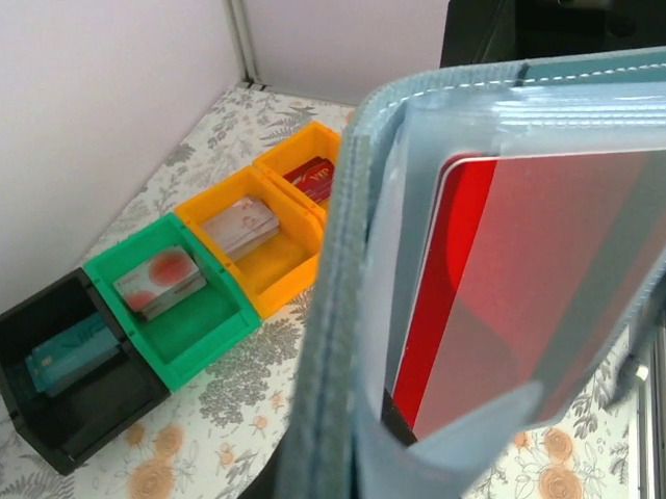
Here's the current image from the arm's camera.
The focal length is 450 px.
Input: Need depth of the spot at pixel <39, 131> from the camera. Roughly is fine. Write numbers in words.
Output: Fifty-three centimetres
Input: In terms of distance to the camera, which is greater: the spot at pixel <306, 280> or the spot at pixel <489, 117>?
Output: The spot at pixel <306, 280>
Input: Which lies at the greater depth: the spot at pixel <269, 431> or the spot at pixel <496, 240>?
Output: The spot at pixel <269, 431>
Input: farther from camera: the spot at pixel <171, 431> than the spot at pixel <510, 119>? Answer yes or no.
Output: Yes
Input: Compute the norm of the vector from the spot at pixel <306, 280> to the spot at pixel <510, 119>. Roughly is fine. Write numbers in words.
Output: Forty-eight centimetres
